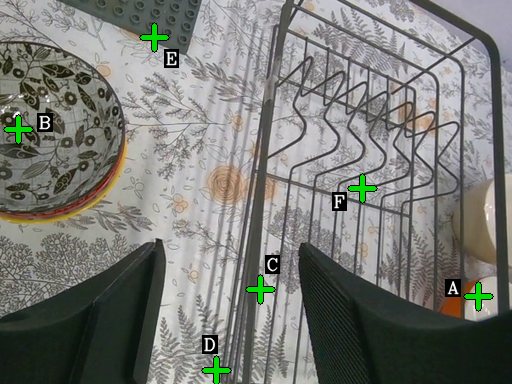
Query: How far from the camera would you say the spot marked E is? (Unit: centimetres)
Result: 35.3 centimetres
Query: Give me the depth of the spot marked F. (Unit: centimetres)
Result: 44.2 centimetres
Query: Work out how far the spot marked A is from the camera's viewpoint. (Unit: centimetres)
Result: 44.9 centimetres
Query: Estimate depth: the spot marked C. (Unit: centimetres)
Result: 35.8 centimetres
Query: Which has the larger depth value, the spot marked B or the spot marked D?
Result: The spot marked D
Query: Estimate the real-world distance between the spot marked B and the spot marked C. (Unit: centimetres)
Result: 24.9 centimetres
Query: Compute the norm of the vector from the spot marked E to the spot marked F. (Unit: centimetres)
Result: 28.3 centimetres
